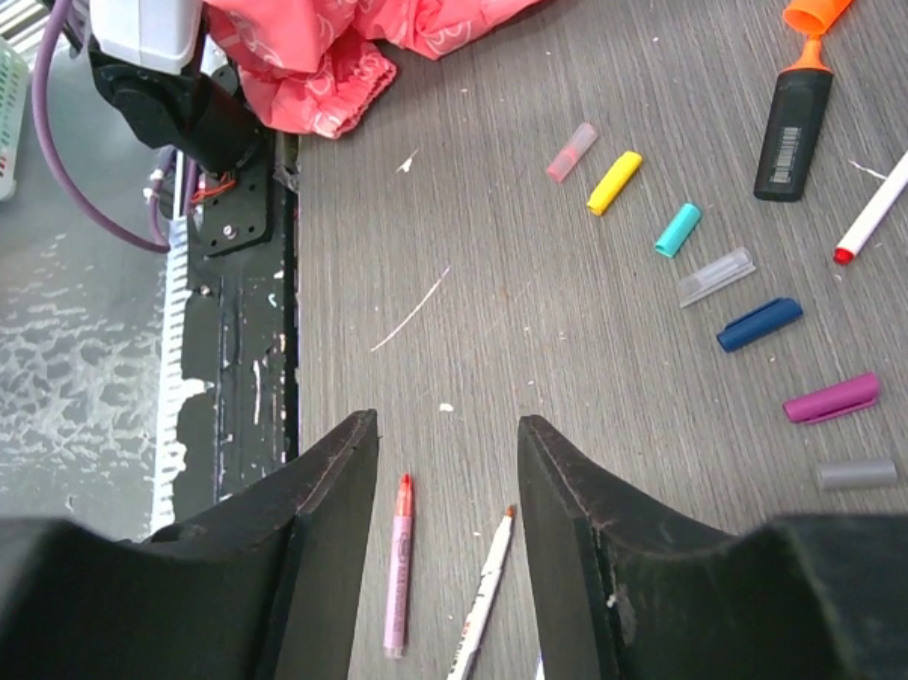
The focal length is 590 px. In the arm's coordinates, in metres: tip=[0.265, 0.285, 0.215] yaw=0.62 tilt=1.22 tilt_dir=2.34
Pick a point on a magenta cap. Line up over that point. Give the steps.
Magenta cap: pixel (852, 394)
Going straight down, the gripper lands at: (582, 493)
Error right in the picture ≈ 0.134 m
Error up in the picture ≈ 0.040 m
Picture right, in the arm's axes = (cos(yaw), sin(yaw)) = (cos(0.62), sin(0.62)) = (0.814, 0.581)
Picture up, in the arm's axes = (-sin(yaw), cos(yaw)) = (-0.581, 0.814)
Move = error right × picture right + error up × picture up = 0.134 × (0.814, 0.581) + 0.040 × (-0.581, 0.814) = (0.086, 0.110) m
Goal = tip + move = (0.265, 0.285) + (0.086, 0.110) = (0.351, 0.395) m
Length of the move = √(0.086² + 0.110²) = 0.140 m
Already lined up (within 0.02 m)? 0.140 ≥ 0.02, so no
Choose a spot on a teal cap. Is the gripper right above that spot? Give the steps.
Teal cap: pixel (671, 238)
Going straight down, the gripper lands at: (582, 493)
Error right in the picture ≈ 0.062 m
Error up in the picture ≈ 0.139 m
Picture right, in the arm's axes = (cos(yaw), sin(yaw)) = (cos(0.62), sin(0.62)) = (0.814, 0.581)
Picture up, in the arm's axes = (-sin(yaw), cos(yaw)) = (-0.581, 0.814)
Move = error right × picture right + error up × picture up = 0.062 × (0.814, 0.581) + 0.139 × (-0.581, 0.814) = (-0.030, 0.149) m
Goal = tip + move = (0.265, 0.285) + (-0.030, 0.149) = (0.235, 0.434) m
Length of the move = √((-0.030)² + 0.149²) = 0.152 m
Lined up (within 0.02 m)? 0.152 ≥ 0.02, so no
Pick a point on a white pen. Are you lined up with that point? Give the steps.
White pen: pixel (866, 220)
Going straight down, the gripper lands at: (582, 493)
Error right in the picture ≈ 0.157 m
Error up in the picture ≈ 0.130 m
Picture right, in the arm's axes = (cos(yaw), sin(yaw)) = (cos(0.62), sin(0.62)) = (0.814, 0.581)
Picture up, in the arm's axes = (-sin(yaw), cos(yaw)) = (-0.581, 0.814)
Move = error right × picture right + error up × picture up = 0.157 × (0.814, 0.581) + 0.130 × (-0.581, 0.814) = (0.052, 0.197) m
Goal = tip + move = (0.265, 0.285) + (0.052, 0.197) = (0.317, 0.482) m
Length of the move = √(0.052² + 0.197²) = 0.204 m
Lined up (within 0.02 m)? 0.204 ≥ 0.02, so no
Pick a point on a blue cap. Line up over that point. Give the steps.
Blue cap: pixel (780, 311)
Going straight down, the gripper lands at: (582, 493)
Error right in the picture ≈ 0.110 m
Error up in the picture ≈ 0.086 m
Picture right, in the arm's axes = (cos(yaw), sin(yaw)) = (cos(0.62), sin(0.62)) = (0.814, 0.581)
Picture up, in the arm's axes = (-sin(yaw), cos(yaw)) = (-0.581, 0.814)
Move = error right × picture right + error up × picture up = 0.110 × (0.814, 0.581) + 0.086 × (-0.581, 0.814) = (0.040, 0.134) m
Goal = tip + move = (0.265, 0.285) + (0.040, 0.134) = (0.305, 0.419) m
Length of the move = √(0.040² + 0.134²) = 0.140 m
Already lined up (within 0.02 m)? 0.140 ≥ 0.02, so no
